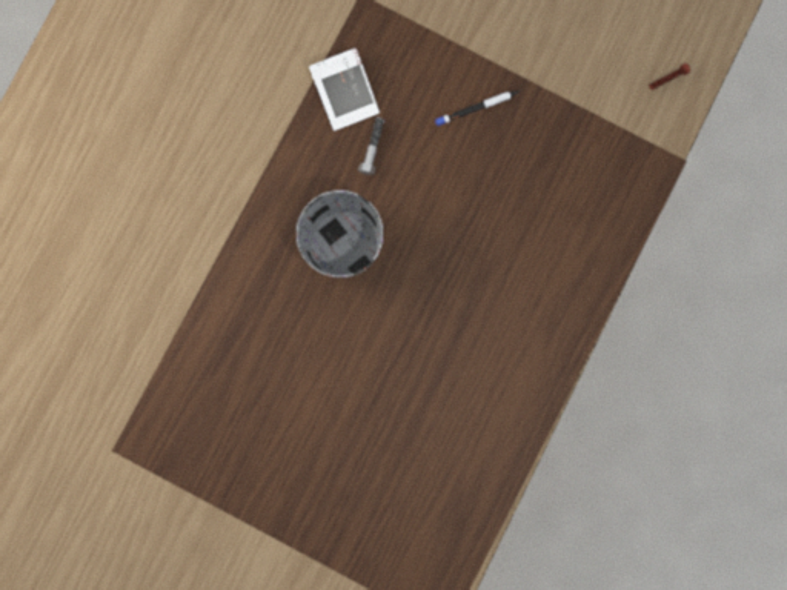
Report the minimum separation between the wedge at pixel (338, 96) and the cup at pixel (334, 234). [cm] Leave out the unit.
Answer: 9
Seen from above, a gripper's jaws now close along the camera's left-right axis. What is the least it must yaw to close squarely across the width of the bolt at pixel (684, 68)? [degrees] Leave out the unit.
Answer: 61
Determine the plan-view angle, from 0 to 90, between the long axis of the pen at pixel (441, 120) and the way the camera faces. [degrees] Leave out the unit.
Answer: 68
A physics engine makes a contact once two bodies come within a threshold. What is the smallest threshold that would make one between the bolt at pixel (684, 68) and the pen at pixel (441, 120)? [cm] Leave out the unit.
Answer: 14
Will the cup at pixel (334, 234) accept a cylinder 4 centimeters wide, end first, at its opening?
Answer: yes
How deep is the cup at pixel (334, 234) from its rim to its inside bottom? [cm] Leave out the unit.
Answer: 8
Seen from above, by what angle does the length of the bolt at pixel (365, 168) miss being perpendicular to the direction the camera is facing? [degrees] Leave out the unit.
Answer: 75
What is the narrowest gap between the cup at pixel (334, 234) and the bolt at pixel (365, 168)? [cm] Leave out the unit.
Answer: 4
